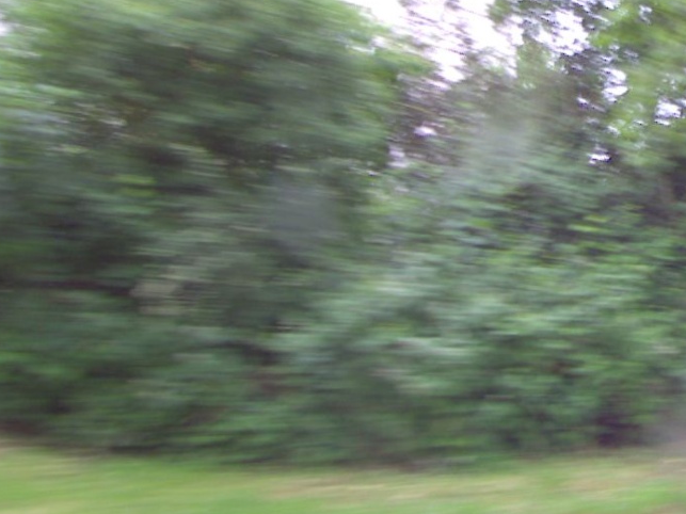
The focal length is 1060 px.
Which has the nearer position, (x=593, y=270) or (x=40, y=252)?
(x=593, y=270)

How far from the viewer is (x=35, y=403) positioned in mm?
10805

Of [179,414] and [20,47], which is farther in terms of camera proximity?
[20,47]

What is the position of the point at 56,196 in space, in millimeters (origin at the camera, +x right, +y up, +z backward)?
(-2571, 533, -10738)

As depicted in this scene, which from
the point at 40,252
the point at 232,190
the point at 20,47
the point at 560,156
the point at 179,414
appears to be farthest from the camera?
the point at 560,156

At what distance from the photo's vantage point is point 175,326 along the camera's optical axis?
993cm

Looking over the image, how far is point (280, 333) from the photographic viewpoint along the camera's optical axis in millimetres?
10127

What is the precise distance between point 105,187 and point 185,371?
2097 millimetres

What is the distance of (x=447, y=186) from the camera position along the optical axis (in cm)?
1387

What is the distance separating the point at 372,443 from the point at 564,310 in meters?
2.31

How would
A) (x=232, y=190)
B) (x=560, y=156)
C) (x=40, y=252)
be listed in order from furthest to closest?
(x=560, y=156), (x=40, y=252), (x=232, y=190)

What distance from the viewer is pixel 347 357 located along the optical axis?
31.4 ft

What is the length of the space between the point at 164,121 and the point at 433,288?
2.88 m

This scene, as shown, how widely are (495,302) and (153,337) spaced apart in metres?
3.04

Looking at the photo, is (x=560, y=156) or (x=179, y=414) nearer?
(x=179, y=414)

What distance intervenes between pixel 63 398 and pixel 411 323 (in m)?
3.42

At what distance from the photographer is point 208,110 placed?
1044 cm

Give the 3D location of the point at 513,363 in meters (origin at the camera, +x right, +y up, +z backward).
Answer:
(1.58, -0.96, -9.84)

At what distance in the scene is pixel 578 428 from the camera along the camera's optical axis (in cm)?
989

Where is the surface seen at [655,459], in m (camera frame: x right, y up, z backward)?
(2.84, -1.80, -9.40)

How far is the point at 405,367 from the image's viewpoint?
905 cm

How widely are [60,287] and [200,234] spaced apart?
1866 millimetres

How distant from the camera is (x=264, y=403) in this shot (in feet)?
31.8
